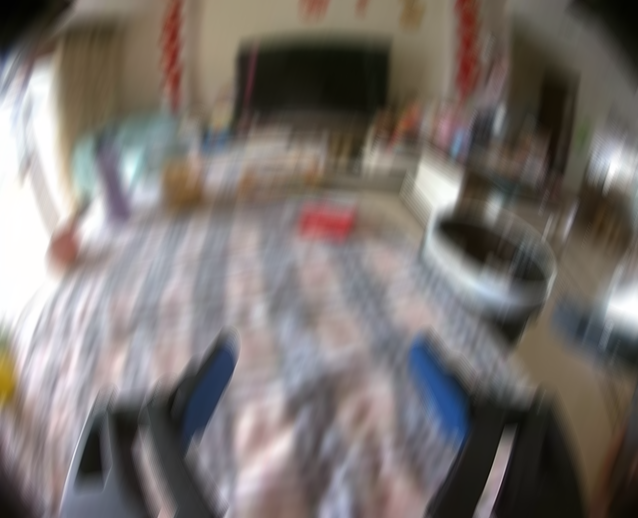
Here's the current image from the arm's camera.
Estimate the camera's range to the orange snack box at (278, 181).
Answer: 16.0 inches
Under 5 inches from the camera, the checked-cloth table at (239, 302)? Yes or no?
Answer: No
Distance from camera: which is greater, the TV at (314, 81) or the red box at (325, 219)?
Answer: The TV
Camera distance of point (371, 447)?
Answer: 5.0 inches
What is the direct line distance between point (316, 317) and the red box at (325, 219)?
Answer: 5.3 inches
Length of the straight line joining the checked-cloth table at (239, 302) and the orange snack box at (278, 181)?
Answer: 10.3 inches
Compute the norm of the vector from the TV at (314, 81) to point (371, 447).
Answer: 77.6 inches
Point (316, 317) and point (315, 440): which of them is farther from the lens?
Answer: Point (316, 317)
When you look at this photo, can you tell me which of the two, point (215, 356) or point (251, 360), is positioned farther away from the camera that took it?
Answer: Point (251, 360)
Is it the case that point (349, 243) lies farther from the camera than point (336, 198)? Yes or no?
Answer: No
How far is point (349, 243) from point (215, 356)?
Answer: 8.9 inches
